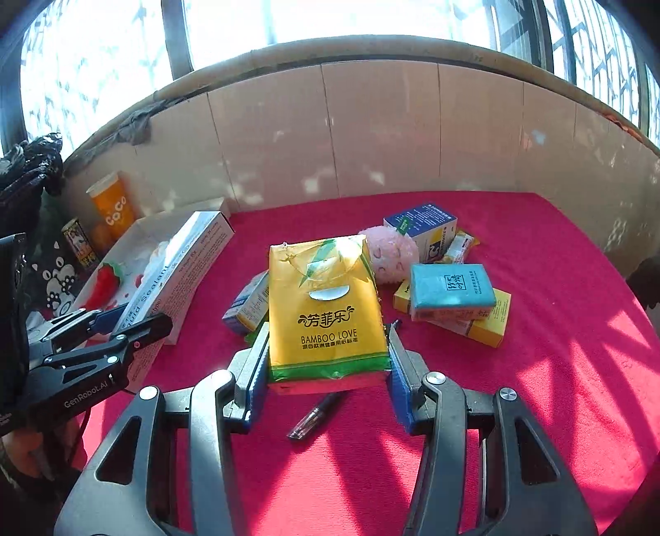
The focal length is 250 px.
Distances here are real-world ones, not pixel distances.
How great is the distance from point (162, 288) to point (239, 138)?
326 mm

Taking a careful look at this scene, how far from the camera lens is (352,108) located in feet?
1.146

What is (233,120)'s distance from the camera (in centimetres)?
35.6

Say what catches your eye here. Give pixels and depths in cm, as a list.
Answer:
- yellow Bamboo Love tissue pack [325,305]: 10.5 cm
- blue-white box [425,227]: 26.4 cm
- teal tissue pack [451,288]: 19.4 cm
- pen [315,417]: 17.4 cm
- yellow box [487,325]: 19.0 cm
- pink plush [392,256]: 23.4 cm

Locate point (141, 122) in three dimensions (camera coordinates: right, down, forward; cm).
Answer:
(-35.0, -27.9, 32.3)

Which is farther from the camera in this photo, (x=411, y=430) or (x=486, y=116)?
(x=486, y=116)

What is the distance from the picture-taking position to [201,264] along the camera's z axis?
0.192 m

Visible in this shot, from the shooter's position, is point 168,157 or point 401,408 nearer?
point 401,408

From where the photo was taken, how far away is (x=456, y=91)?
312 millimetres

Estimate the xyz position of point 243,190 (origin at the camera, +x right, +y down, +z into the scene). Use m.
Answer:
(-0.156, -0.150, 0.444)

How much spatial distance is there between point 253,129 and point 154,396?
0.422 metres

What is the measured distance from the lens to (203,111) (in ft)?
1.109

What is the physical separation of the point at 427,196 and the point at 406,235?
0.757 ft

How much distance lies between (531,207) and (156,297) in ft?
1.875

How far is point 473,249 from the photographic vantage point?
0.972 ft

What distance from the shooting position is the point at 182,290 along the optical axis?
178 millimetres

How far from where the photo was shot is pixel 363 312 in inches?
4.04

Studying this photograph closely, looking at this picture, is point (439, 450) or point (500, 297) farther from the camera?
point (500, 297)
